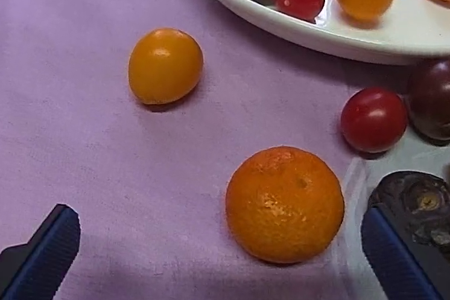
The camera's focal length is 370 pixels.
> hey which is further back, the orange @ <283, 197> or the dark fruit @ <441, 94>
the dark fruit
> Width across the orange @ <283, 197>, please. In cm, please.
4.2 cm
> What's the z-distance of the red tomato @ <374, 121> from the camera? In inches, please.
6.1 in
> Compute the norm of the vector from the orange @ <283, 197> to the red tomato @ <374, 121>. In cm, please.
6.3 cm
